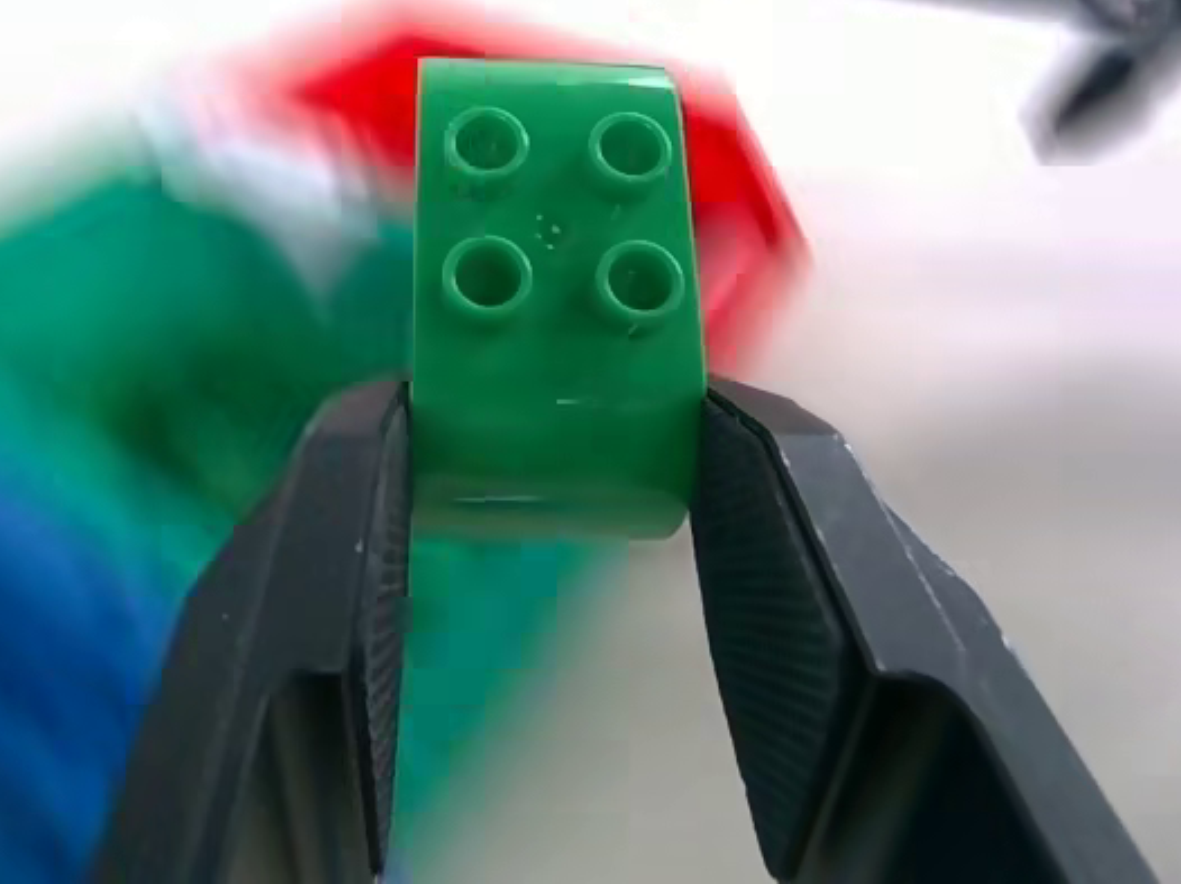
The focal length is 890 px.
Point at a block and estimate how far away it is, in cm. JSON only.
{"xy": [557, 366], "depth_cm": 9.0}
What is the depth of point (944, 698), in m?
0.055
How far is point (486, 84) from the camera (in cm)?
9.8
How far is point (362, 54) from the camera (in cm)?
29.0
